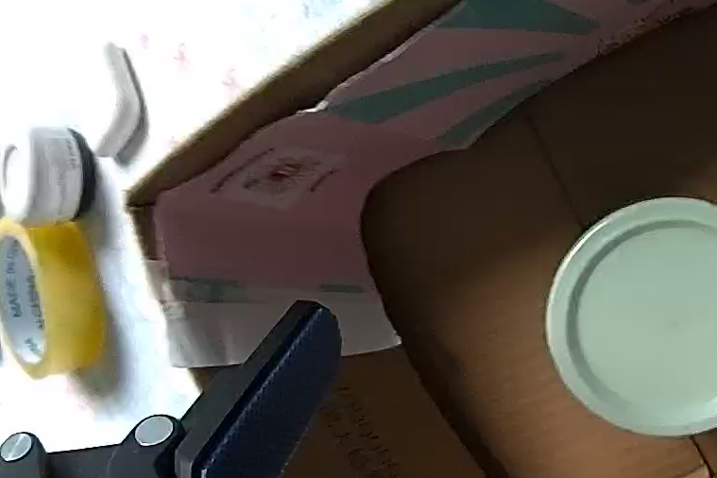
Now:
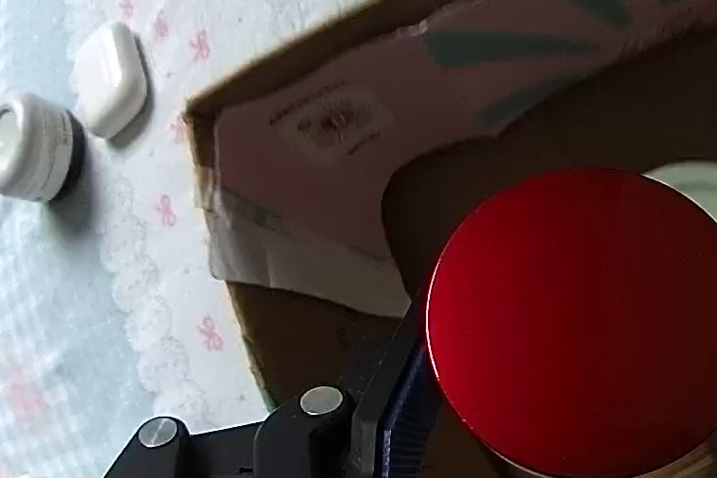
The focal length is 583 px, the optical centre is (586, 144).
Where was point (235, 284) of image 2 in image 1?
[195, 370]
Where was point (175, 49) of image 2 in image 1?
[160, 63]
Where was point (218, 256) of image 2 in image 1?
[176, 346]
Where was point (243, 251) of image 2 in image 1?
[198, 336]
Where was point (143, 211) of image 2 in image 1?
hidden
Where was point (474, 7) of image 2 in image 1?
[379, 70]
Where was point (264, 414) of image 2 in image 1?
hidden
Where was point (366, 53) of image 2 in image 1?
[279, 128]
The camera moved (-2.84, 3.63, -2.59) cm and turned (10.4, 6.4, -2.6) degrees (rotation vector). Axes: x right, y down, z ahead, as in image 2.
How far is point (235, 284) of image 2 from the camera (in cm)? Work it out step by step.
Match in image 1: (195, 370)
Lens distortion: too large to triangulate
Depth ~ 11.5 cm
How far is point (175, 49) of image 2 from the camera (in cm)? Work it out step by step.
Match in image 1: (160, 63)
Lens distortion: too large to triangulate
Depth ~ 23.1 cm
